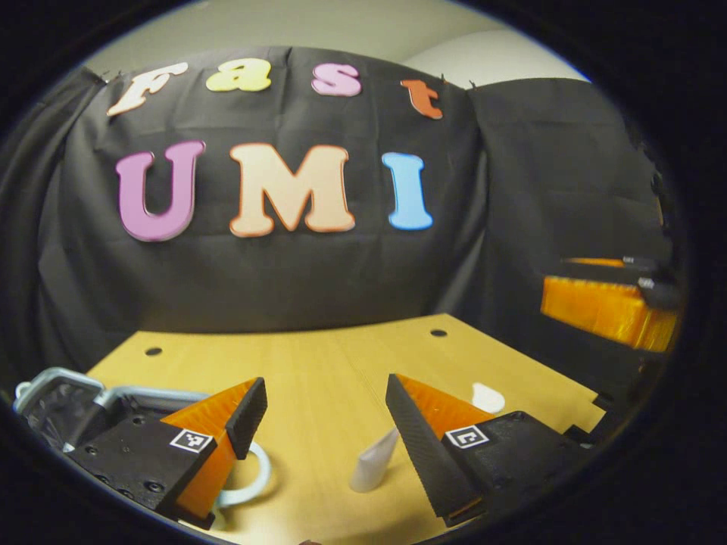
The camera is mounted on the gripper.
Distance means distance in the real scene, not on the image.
How far is point [276, 258] away from point [170, 410]?
506 millimetres
So how far away from us is point [433, 203] in this picture?
773 millimetres
Distance of point [426, 124] from the lens?
757 millimetres
